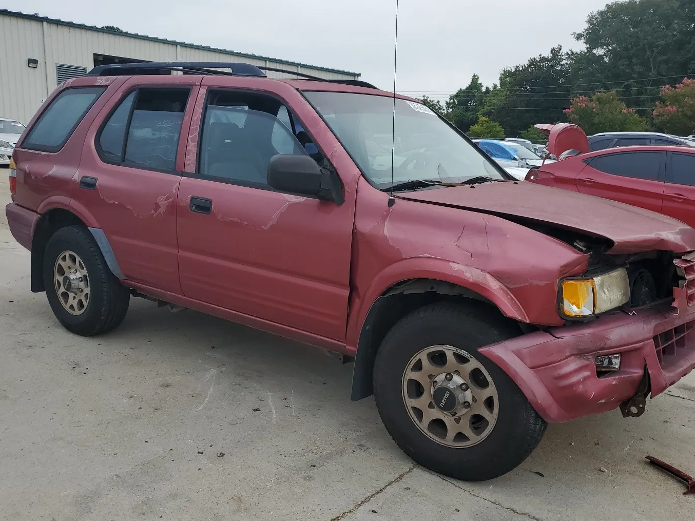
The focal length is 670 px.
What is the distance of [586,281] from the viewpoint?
273cm

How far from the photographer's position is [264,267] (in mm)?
3588

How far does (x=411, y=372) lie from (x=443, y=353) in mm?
186

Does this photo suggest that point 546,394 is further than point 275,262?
No

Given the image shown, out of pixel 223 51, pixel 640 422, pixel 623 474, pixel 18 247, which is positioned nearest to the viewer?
pixel 623 474

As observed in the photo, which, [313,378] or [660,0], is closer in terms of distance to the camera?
[313,378]

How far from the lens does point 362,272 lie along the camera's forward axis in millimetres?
3214

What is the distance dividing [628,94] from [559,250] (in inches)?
2361

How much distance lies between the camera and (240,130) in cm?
378

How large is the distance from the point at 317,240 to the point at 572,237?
1214 millimetres

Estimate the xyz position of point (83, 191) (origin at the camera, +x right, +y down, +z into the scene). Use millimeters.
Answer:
(-1767, -463, 4460)

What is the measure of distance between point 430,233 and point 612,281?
31.8 inches

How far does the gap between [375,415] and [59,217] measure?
2747 millimetres

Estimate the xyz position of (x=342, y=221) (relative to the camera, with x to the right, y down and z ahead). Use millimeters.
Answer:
(-24, -190, 3257)

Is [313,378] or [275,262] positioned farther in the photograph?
[313,378]

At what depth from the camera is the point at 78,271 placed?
4609mm

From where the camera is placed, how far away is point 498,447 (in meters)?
2.82

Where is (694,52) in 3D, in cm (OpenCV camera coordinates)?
(2733, -1639, 5269)

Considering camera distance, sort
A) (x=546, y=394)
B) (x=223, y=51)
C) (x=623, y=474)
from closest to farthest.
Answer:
(x=546, y=394), (x=623, y=474), (x=223, y=51)

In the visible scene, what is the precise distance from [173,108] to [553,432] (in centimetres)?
290

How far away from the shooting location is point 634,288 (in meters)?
3.09

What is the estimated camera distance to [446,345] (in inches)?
114

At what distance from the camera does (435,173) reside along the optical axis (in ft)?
12.1
